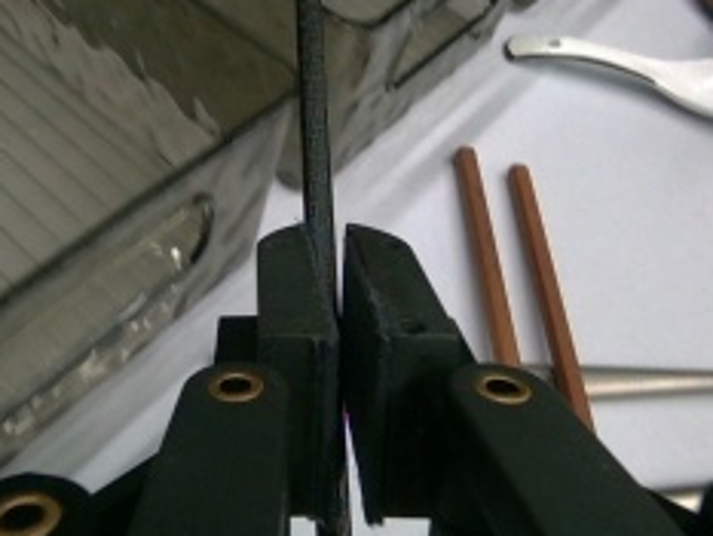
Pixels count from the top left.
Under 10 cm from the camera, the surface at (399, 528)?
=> No.
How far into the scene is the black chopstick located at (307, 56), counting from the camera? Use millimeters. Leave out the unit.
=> 126
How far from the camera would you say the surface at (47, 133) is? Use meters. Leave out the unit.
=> 0.227
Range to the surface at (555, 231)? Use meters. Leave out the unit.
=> 0.271
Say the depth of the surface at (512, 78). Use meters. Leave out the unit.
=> 0.316
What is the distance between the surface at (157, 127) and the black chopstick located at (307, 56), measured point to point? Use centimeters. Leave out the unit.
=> 11.6
